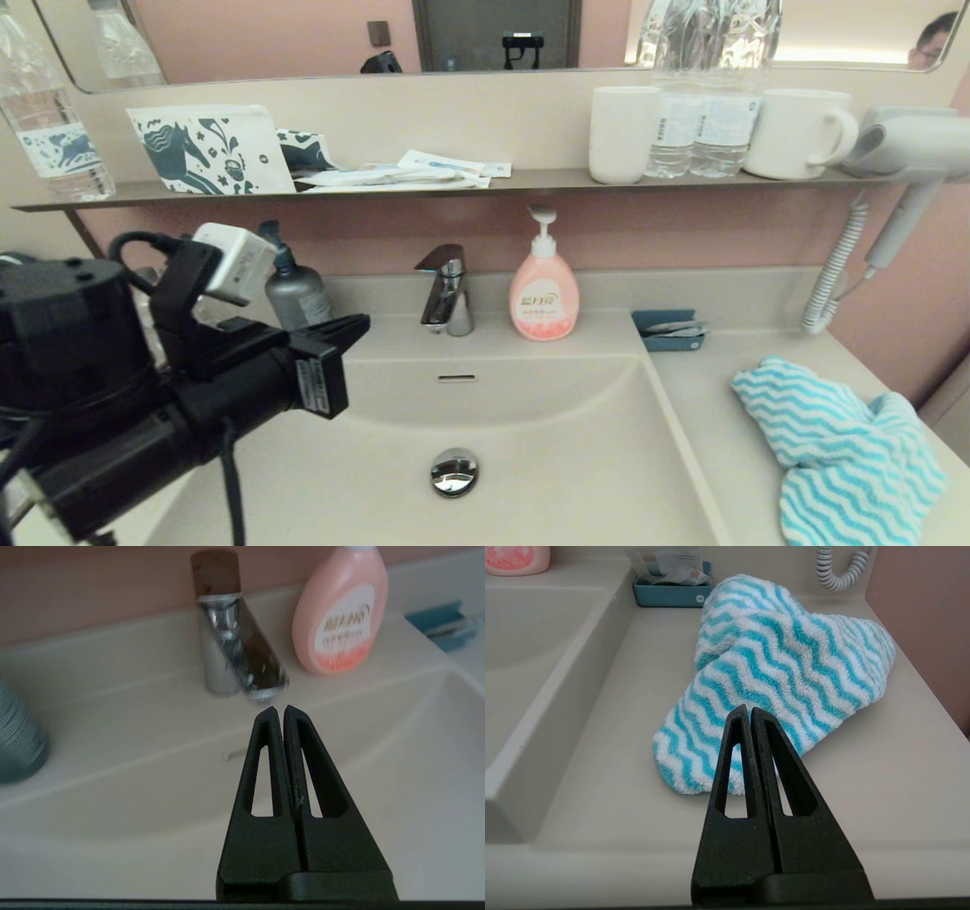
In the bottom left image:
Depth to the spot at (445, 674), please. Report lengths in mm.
419 mm
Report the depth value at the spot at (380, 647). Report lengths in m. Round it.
0.44 m
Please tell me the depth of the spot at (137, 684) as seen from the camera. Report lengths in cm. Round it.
41 cm
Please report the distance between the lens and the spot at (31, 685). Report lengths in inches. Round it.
14 in
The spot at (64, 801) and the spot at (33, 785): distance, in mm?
33 mm
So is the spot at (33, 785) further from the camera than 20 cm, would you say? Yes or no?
Yes
